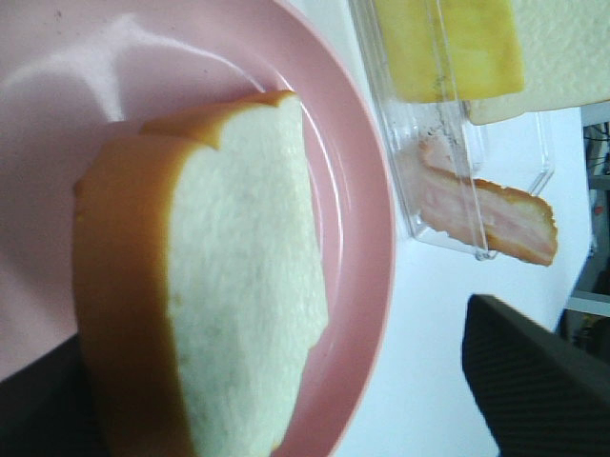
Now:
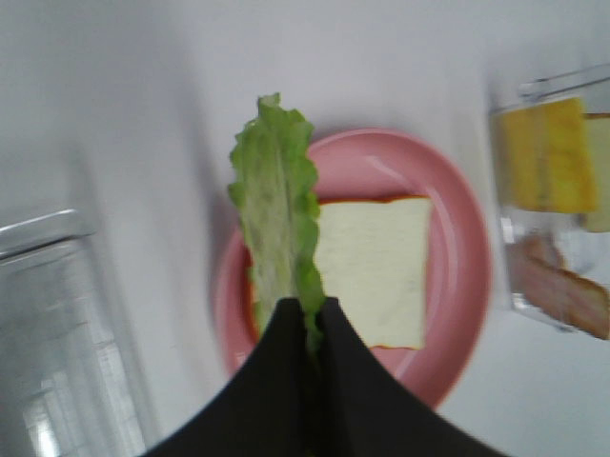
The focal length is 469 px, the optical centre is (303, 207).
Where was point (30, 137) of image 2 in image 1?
out of view
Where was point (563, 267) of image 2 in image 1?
[473, 174]
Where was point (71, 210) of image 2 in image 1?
out of view
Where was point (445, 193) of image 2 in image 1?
[311, 89]
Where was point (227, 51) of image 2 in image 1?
out of view
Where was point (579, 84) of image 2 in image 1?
out of view
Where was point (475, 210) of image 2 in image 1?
[358, 111]
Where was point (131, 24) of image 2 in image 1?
out of view
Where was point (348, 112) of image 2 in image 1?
out of view
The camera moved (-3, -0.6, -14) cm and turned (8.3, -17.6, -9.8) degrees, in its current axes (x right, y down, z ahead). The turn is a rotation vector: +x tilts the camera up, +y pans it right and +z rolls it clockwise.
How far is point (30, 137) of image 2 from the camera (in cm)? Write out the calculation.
Same point in image 1: out of view, so can't triangulate
Depth by eye ≈ 24.3 cm
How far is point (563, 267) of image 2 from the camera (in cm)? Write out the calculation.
Same point in image 1: (473, 174)
Lens distortion: small
Without the rotation = (473, 174) rotated by (-8.3, 17.6, 9.8) degrees = (662, 292)
Disparity in x = 662 − 563 = 99 px
Pixels from centre = 662 − 303 = 359 px
Depth = (focal length × move right − pixels from centre × move ahead) ÷ disparity = (469 × (-3) − 359 × (-14)) ÷ 99 = (-1407 − (-5026)) ÷ 99 = 3619 ÷ 99 = 36.6 cm
